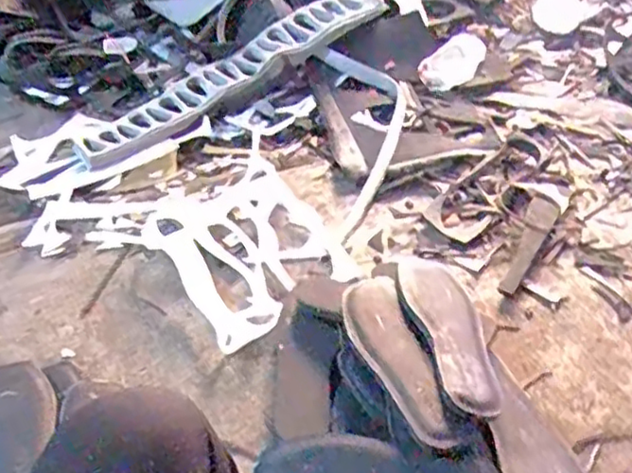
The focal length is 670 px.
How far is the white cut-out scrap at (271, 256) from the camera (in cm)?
99.4
